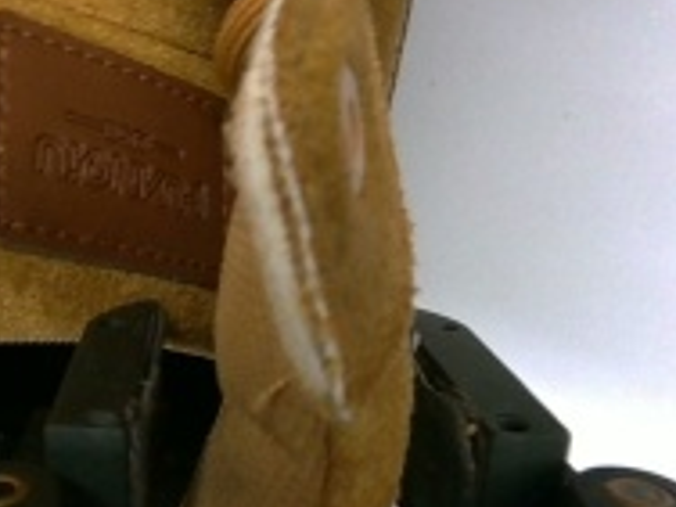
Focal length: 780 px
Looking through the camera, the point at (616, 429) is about 9 inches away.
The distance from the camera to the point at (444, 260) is 8 inches.
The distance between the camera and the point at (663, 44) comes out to 8 inches.
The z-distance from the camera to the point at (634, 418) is 9 inches.
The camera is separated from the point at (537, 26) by 8 inches.
